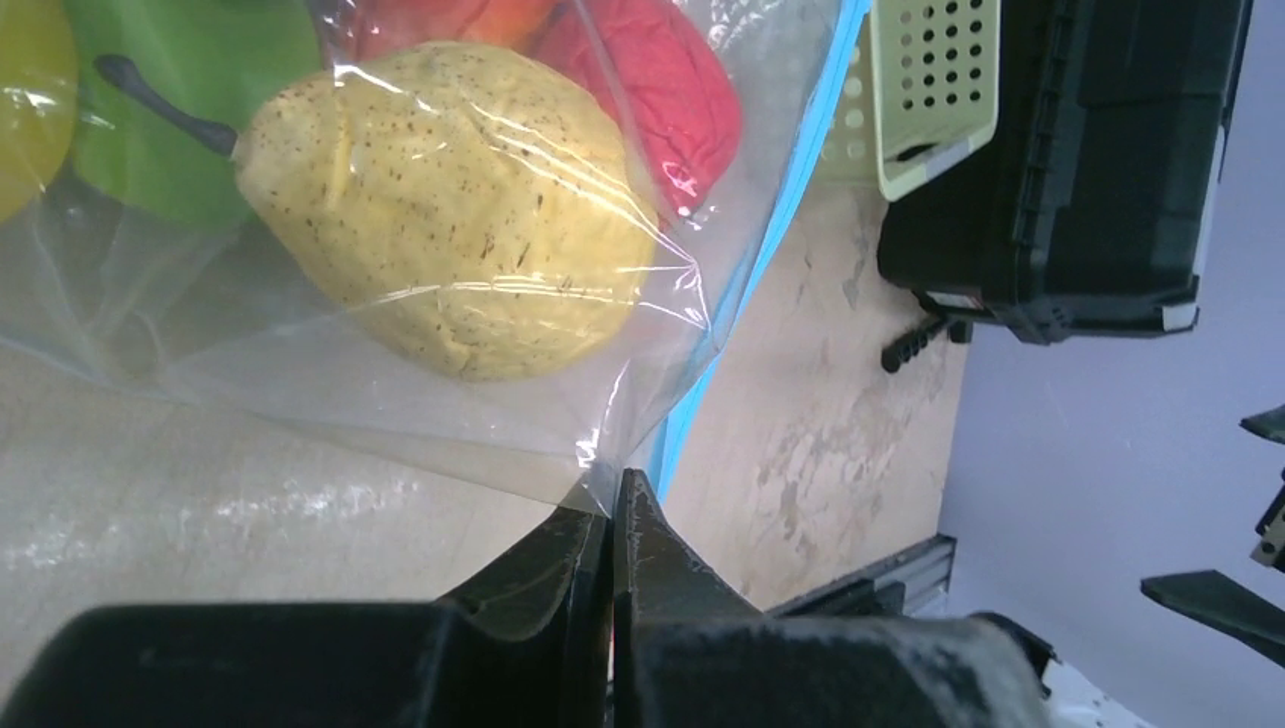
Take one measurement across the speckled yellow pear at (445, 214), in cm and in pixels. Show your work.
Actual span ≈ 7.1 cm
Opposite edges: (338, 301), (591, 98)
Span in pixels = √((591 − 338)² + (301 − 98)²) = 324 px
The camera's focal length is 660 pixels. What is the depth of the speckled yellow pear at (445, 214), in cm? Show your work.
Distance from the camera = focal length × actual span / span in pixels = 660 × 7.1 / 324 = 14.5 cm
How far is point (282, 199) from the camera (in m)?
0.13
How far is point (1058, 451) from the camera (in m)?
0.78
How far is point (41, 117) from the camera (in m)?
0.15
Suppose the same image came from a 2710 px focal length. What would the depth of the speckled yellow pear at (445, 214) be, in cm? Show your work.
Distance from the camera = focal length × actual span / span in pixels = 2710 × 7.1 / 324 = 59.4 cm
